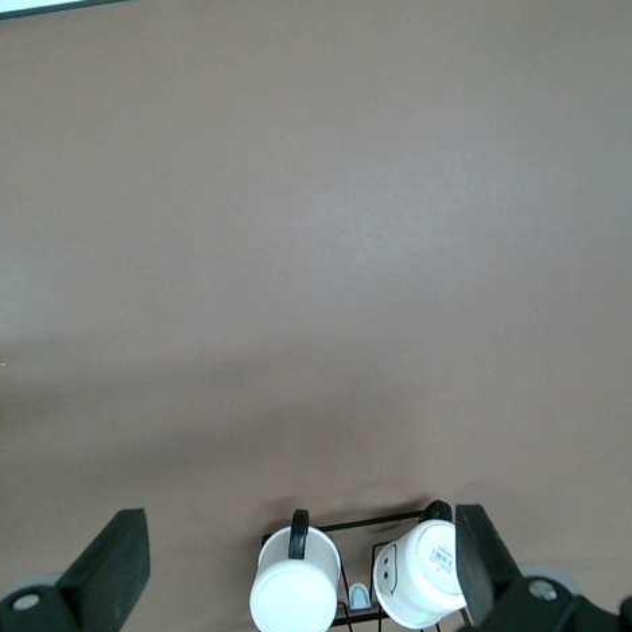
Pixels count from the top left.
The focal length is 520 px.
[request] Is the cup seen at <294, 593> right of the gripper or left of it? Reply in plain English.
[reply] With respect to the fingers, the cup seen at <294, 593> is located on the left.
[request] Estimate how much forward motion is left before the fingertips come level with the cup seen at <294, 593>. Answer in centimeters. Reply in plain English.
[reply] Only counting the approach direction, the cup seen at <294, 593> is forward of the fingertip plane by 32.0 centimeters.
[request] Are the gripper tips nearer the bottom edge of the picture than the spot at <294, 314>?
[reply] Yes.
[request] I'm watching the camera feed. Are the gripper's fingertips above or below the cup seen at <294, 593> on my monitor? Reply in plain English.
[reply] The gripper's fingertips appear above the cup seen at <294, 593> in the frame.
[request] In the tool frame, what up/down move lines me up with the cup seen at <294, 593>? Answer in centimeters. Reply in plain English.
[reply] The up/down move of the end effector in its own frame that lines it up with the cup seen at <294, 593> is 24.2 centimeters down.
